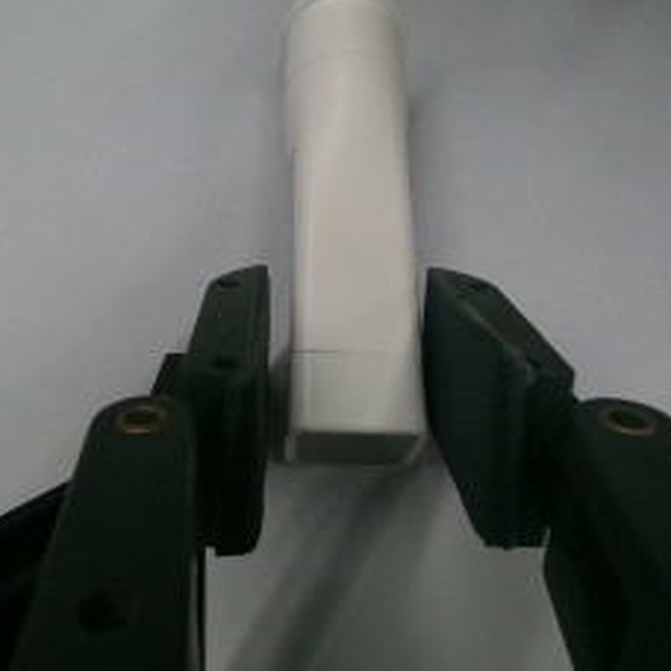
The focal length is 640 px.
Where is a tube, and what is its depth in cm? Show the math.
Pixel: (348, 186)
Endpoints: (295, 222), (410, 222)
Span in pixels = 410 - 295 = 115 px
Actual span ~ 1.8 cm
Distance = focal length * actual span / span in pixels = 640 * 1.8 / 115 = 10.0 cm
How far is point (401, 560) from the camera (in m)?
0.099
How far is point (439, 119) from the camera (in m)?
0.146
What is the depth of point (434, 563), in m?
0.099
